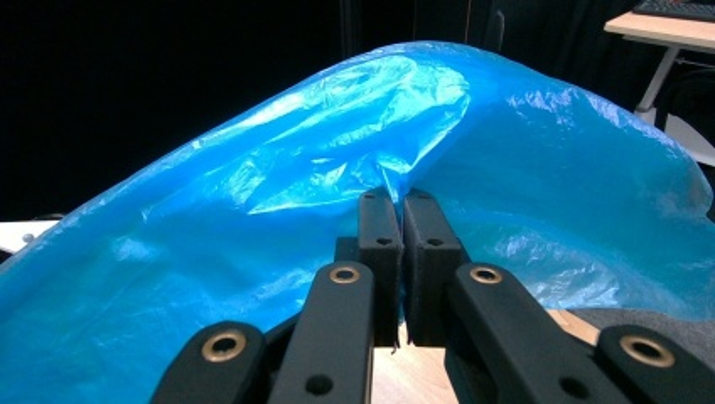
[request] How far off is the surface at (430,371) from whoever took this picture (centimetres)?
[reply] Depth: 40.1 centimetres.
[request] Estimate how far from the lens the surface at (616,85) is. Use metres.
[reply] Roughly 1.723 metres.
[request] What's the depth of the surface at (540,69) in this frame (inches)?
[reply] The depth is 75.6 inches.
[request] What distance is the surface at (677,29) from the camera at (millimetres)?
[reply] Roughly 1026 millimetres from the viewpoint.
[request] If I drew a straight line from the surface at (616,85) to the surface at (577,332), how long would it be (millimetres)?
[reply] It's about 1759 millimetres.
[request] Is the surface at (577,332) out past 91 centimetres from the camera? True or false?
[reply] False.
